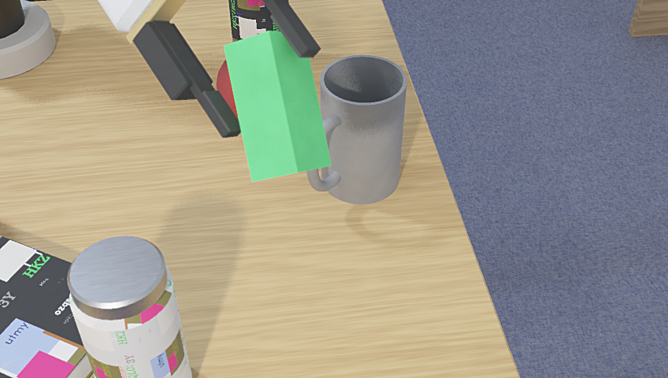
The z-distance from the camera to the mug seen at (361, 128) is 64 centimeters.
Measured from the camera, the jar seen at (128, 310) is 46 centimeters away.
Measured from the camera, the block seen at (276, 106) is 38 centimeters away.
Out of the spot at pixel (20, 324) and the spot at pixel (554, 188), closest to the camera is the spot at pixel (20, 324).
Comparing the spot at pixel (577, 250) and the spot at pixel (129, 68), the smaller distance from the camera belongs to the spot at pixel (129, 68).
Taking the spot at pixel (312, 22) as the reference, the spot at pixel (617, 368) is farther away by 69 centimeters.
